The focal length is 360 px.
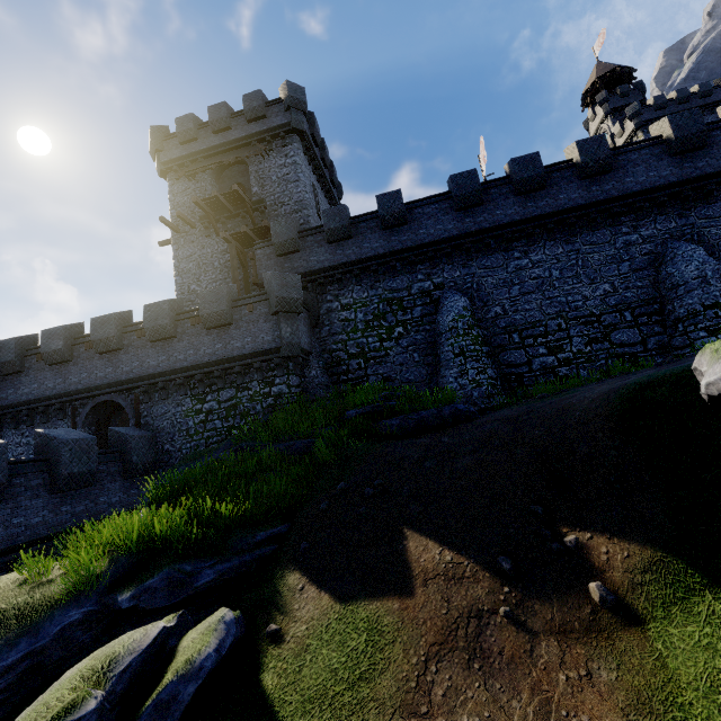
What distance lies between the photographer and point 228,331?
1694 cm

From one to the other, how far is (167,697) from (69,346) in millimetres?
19613

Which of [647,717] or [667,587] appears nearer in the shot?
[647,717]

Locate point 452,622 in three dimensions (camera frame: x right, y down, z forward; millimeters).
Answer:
(1393, 3973, 5469)

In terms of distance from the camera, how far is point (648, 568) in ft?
17.5

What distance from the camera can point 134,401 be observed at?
57.9 ft

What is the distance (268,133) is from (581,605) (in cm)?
2797

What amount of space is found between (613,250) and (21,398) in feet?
100

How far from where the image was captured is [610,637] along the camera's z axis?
4.94 meters

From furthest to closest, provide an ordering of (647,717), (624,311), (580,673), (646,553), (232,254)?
(232,254)
(624,311)
(646,553)
(580,673)
(647,717)

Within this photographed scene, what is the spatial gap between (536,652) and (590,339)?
1543 cm

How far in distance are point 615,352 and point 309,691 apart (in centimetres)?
1774

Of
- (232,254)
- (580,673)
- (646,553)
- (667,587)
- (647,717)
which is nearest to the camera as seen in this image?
(647,717)

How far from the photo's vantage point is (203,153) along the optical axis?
81.0ft

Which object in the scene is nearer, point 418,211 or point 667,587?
point 667,587

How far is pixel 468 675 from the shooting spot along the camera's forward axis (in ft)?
15.6

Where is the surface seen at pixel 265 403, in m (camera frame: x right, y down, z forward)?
(-4.37, 1.99, 16.55)

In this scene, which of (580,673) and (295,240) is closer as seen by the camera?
(580,673)

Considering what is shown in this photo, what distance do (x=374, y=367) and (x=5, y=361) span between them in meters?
19.1

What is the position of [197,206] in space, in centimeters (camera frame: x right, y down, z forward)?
(-1005, -950, 2227)

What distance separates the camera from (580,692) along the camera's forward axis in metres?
4.40

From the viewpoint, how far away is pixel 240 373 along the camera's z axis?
664 inches

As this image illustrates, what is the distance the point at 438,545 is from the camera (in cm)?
683
